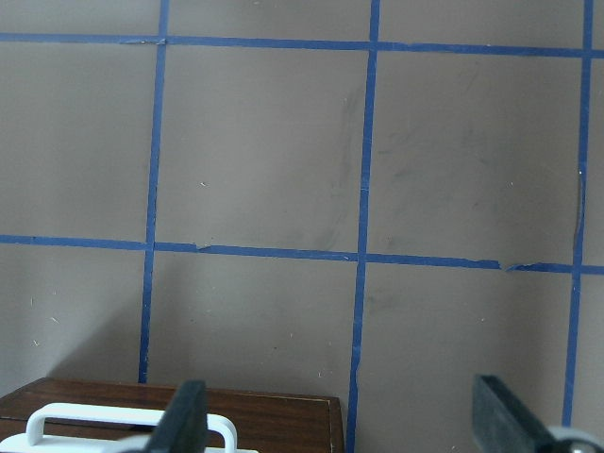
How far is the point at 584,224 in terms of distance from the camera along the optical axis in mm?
479

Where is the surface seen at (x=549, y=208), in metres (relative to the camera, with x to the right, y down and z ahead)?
(0.271, -0.022, 0.481)

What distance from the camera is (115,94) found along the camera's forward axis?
50.2 centimetres

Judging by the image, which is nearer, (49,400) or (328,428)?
(328,428)

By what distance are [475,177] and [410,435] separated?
297 mm

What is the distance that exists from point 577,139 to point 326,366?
0.37 metres

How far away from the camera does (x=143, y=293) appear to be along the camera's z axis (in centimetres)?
50.5

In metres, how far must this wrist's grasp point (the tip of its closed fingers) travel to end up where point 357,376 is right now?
0.35

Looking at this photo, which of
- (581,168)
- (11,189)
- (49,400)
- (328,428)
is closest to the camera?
(328,428)

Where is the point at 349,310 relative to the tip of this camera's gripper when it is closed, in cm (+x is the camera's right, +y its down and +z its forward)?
(4.0, 3.5, 33.3)

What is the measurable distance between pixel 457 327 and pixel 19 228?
51.6 centimetres

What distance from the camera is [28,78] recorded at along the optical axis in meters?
0.51

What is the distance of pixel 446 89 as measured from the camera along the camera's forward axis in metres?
0.48

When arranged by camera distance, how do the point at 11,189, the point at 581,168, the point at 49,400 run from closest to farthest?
the point at 49,400 → the point at 581,168 → the point at 11,189

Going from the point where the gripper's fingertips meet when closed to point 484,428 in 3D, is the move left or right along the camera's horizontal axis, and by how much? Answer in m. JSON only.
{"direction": "right", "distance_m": 0.044}

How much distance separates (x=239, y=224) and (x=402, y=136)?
208 millimetres

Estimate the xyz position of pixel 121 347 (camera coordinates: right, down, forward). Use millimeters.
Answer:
(-211, 138, 507)

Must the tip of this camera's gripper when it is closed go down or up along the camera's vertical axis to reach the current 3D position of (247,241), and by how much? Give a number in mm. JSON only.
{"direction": "up", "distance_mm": 43}

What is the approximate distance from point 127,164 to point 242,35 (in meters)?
0.20

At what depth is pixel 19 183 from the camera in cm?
51.0

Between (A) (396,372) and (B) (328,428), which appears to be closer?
(B) (328,428)

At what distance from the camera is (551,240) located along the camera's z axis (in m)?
0.48

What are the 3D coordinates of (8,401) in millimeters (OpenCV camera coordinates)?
(-293, 172, 432)

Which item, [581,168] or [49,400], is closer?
[49,400]

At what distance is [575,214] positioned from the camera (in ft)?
1.57

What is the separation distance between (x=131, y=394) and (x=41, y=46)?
409 mm

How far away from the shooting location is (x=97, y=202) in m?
0.51
